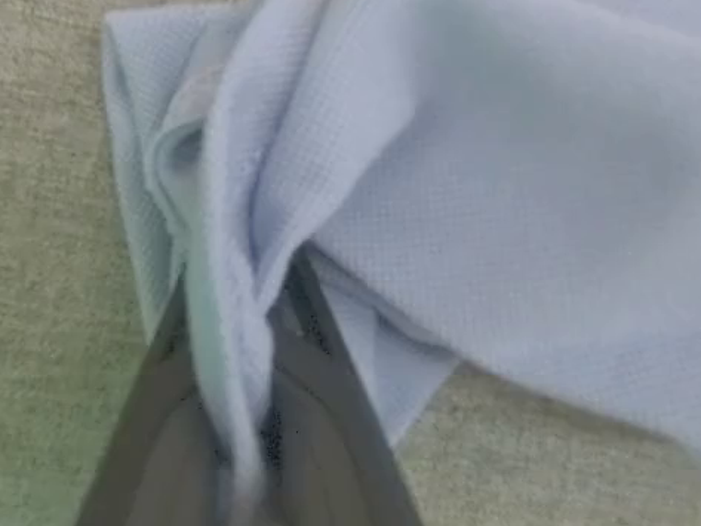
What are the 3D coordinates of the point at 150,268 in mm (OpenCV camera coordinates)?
(-28, 1, 97)

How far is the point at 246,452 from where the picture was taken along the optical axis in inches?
2.98

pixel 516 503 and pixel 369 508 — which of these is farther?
pixel 516 503

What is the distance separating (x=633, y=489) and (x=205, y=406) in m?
0.085

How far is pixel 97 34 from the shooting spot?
9.8 centimetres

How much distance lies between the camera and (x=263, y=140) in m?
0.087

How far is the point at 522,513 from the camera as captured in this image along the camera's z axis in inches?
4.86

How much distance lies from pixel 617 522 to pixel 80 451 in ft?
0.286

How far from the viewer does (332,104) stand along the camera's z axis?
0.287 ft

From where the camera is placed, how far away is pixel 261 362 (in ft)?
0.254

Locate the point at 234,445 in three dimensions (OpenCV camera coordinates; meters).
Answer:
(-0.012, 0.019, 0.075)

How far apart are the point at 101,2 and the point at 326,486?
2.92 inches

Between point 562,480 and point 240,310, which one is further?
point 562,480

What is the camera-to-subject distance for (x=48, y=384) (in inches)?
3.82

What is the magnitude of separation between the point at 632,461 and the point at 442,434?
34 mm

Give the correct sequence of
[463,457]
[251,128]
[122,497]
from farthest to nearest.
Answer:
[463,457] > [251,128] > [122,497]

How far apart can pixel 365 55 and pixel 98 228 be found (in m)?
0.044

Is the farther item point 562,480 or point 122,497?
point 562,480

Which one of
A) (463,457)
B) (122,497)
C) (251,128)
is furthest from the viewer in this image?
(463,457)

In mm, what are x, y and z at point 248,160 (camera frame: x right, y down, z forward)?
(-12, -13, 87)

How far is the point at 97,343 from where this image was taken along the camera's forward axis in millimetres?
99

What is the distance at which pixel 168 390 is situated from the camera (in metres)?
0.074

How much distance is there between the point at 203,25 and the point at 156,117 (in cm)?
1.5
